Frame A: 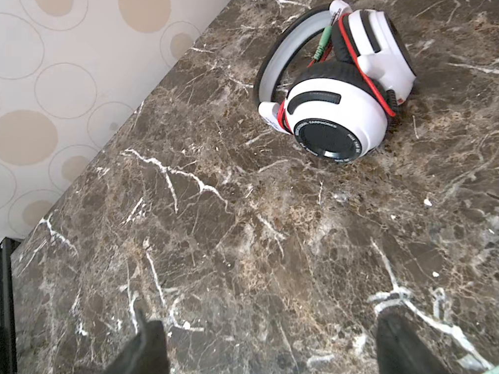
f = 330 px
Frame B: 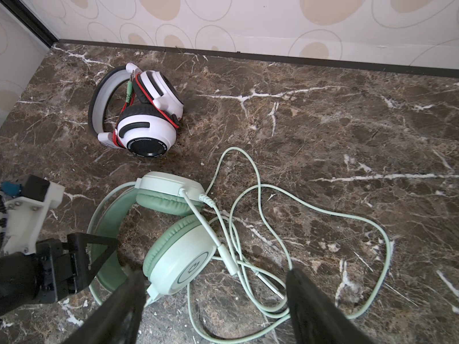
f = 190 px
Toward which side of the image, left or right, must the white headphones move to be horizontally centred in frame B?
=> right
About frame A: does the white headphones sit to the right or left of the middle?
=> right
